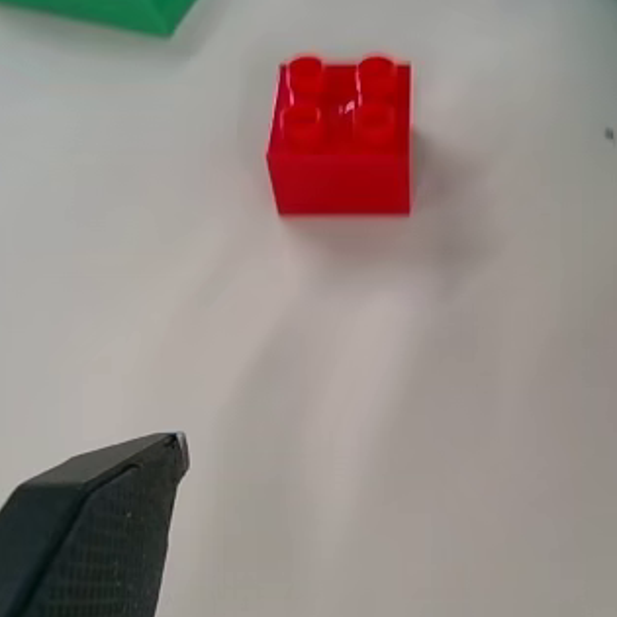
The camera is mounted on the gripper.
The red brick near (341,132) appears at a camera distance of 18.3 centimetres.
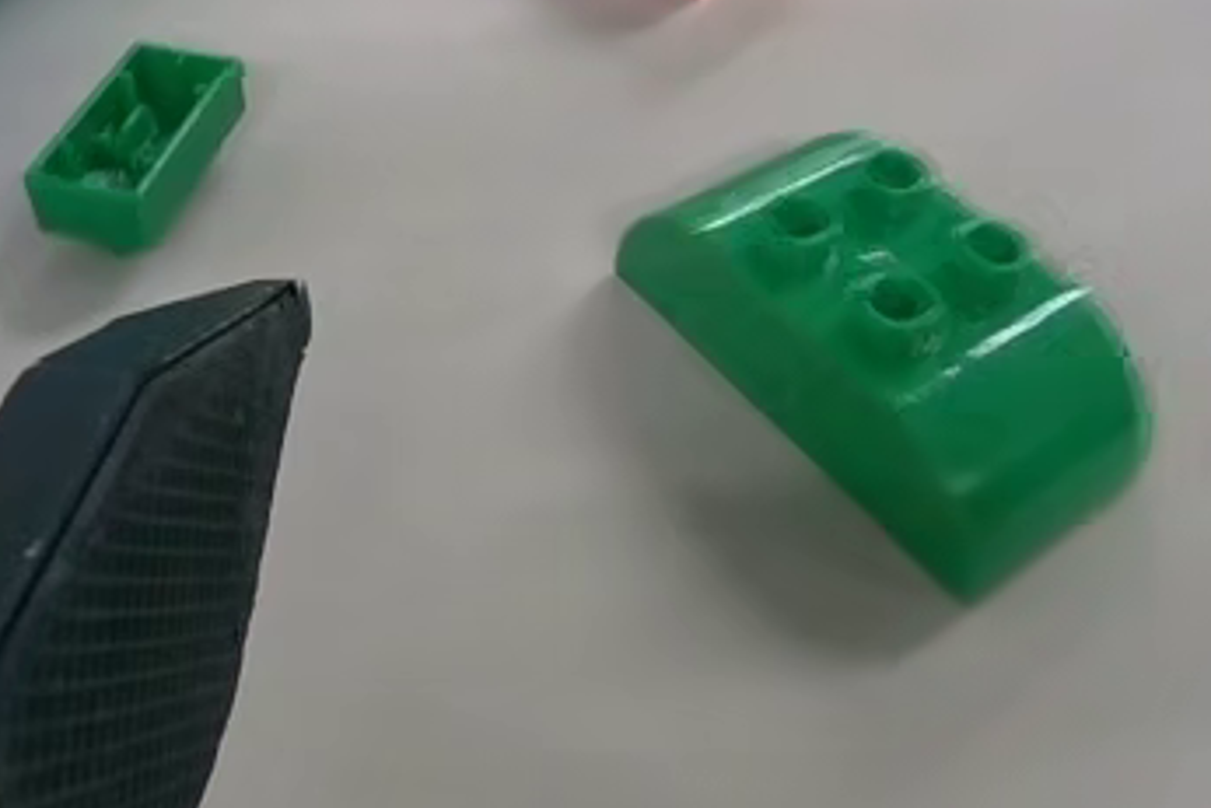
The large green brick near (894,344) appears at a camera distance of 14.9 centimetres.
